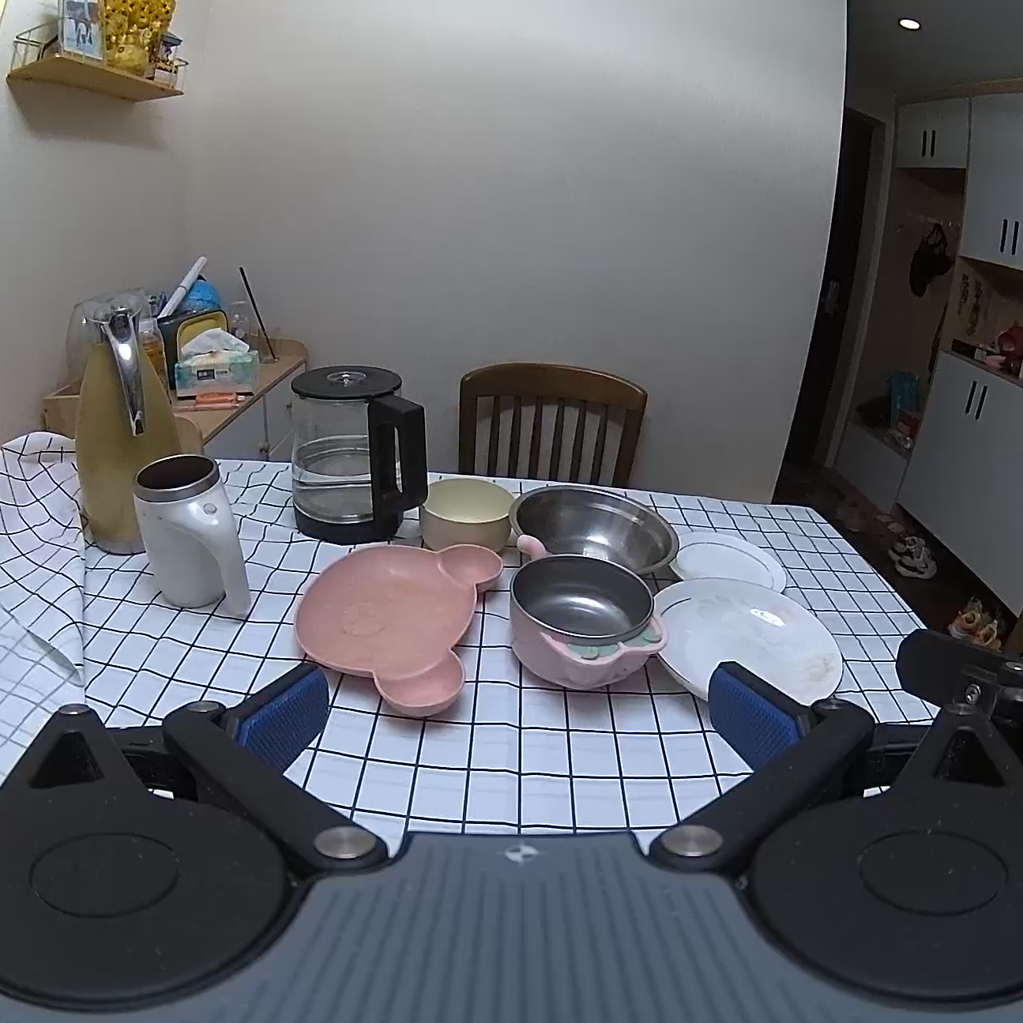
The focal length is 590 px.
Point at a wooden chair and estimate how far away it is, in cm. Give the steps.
Location: (550, 423)
Edges: (458, 415), (641, 429)
Size in pixels = √((641 − 458)² + (429 − 415)²) = 184 px
Actual size ≈ 44.4 cm
Depth = focal length × actual size / size in pixels = 590 × 44.4 / 184 = 142.4 cm
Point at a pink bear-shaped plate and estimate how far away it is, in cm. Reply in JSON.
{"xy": [389, 621], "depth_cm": 54.5}
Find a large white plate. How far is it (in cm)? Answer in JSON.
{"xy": [752, 637], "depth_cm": 56.7}
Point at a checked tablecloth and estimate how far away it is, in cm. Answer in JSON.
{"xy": [543, 759], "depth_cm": 42.3}
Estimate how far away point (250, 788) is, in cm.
6.8
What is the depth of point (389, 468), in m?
0.621
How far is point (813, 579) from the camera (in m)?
0.696
